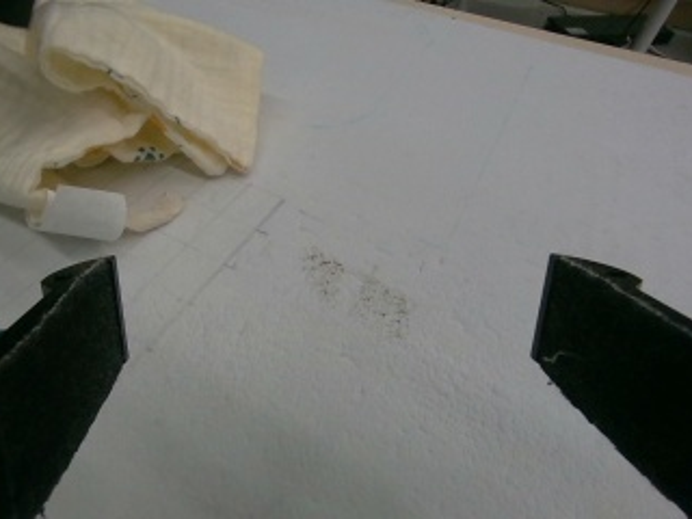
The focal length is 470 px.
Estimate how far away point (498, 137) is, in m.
0.264
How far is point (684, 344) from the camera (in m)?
0.065
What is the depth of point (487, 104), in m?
0.286
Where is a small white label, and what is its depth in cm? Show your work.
Pixel: (78, 213)
Edges: (47, 207), (126, 219)
Size in pixels = √((126 - 47)² + (219 - 207)²) = 80 px
Physical size ≈ 3.0 cm
Distance from the camera = focal length × physical size / size in pixels = 470 × 3.0 / 80 = 17.6 cm
